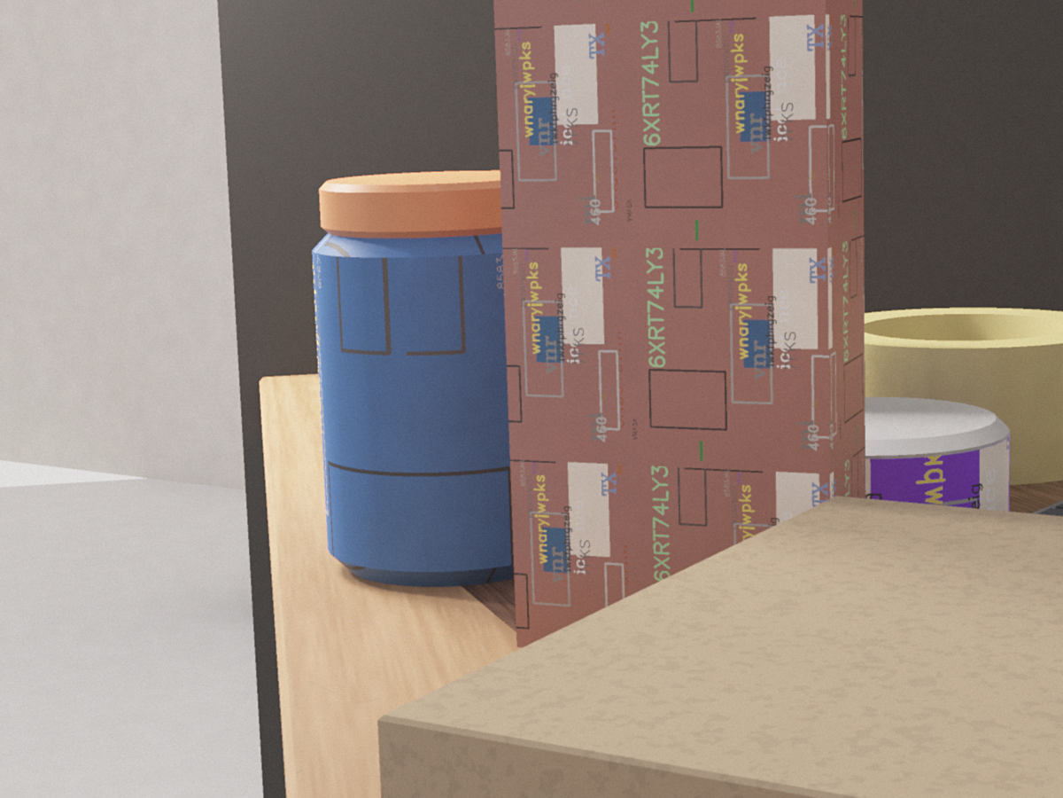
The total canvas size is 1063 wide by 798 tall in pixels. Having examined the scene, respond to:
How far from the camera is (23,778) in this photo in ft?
9.452

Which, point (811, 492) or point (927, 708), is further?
point (811, 492)

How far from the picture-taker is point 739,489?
491 millimetres

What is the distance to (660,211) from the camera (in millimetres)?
488

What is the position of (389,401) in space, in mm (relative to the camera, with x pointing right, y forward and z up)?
(-40, 576, -1)

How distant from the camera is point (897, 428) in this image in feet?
2.031

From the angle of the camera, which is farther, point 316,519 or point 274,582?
point 316,519

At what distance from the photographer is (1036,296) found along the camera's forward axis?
1.057 m

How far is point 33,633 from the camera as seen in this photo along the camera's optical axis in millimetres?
3633

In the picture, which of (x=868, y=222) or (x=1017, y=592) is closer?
(x=1017, y=592)

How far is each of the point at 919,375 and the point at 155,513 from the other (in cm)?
402.6

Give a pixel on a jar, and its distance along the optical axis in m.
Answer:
(415, 378), 0.572 m

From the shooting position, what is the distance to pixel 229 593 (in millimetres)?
3865

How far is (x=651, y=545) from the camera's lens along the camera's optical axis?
50.3cm

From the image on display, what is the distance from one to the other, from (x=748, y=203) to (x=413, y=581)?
0.169m

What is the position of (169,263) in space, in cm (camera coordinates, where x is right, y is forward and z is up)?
(-86.5, 484.9, 32.3)

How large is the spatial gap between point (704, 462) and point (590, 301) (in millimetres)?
48

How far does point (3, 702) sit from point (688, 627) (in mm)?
3025
